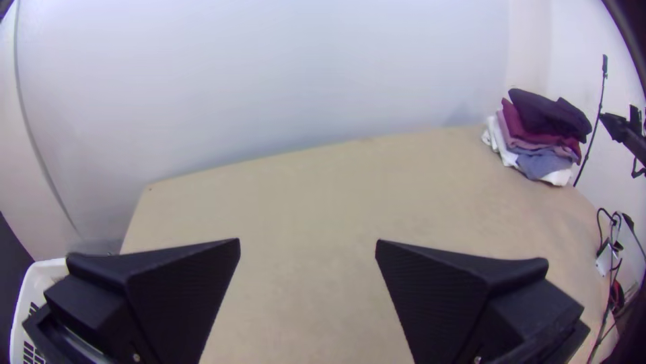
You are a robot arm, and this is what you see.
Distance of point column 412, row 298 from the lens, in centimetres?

Approximately 7.2 centimetres.

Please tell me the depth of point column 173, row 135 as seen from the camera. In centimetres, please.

Approximately 48.4 centimetres.

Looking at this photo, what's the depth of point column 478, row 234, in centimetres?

Approximately 31.4 centimetres.

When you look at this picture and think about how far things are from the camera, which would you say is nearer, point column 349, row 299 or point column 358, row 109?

Point column 349, row 299.

